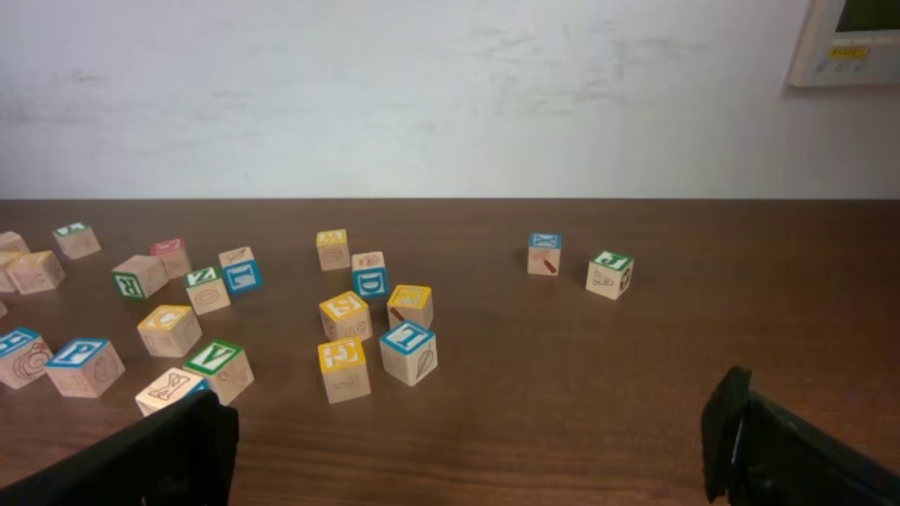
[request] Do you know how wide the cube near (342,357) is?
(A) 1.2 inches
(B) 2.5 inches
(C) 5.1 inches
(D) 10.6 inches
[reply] (A)
